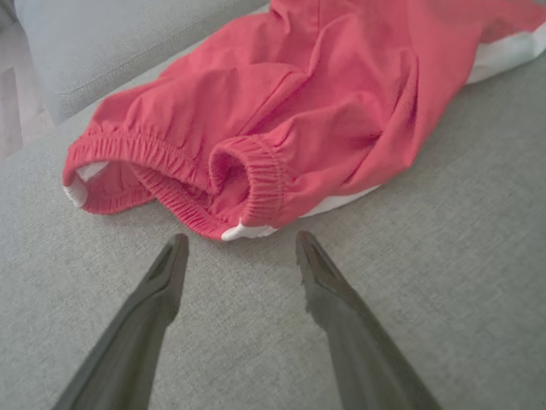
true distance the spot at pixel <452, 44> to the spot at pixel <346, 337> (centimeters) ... 16.8
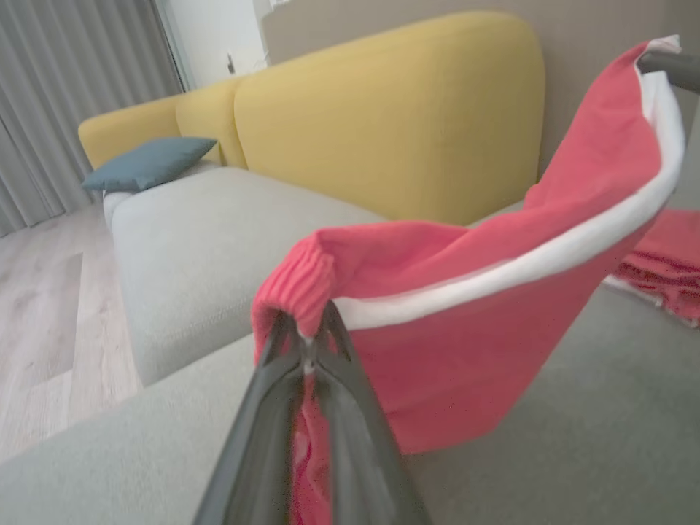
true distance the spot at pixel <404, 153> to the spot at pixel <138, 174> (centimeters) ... 117.6
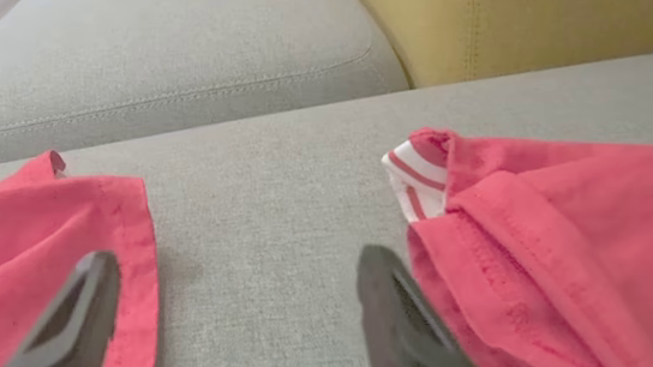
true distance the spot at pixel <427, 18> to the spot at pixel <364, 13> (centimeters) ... 12.7
